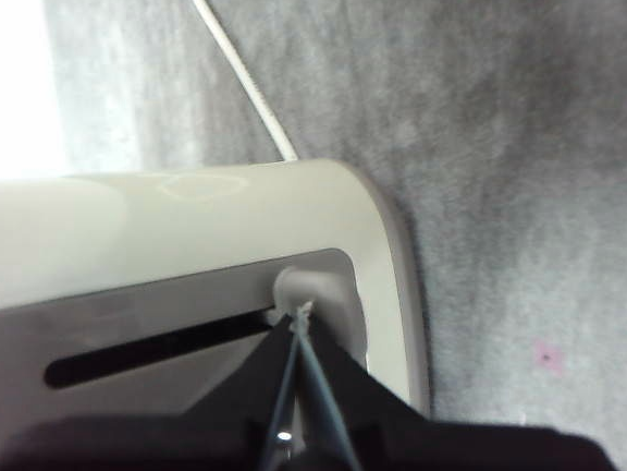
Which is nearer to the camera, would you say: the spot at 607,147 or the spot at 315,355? The spot at 315,355
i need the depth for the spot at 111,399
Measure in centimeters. ~12.4 centimetres
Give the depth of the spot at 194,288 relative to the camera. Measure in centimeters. ~13.8 centimetres
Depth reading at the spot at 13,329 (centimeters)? ~11.4 centimetres
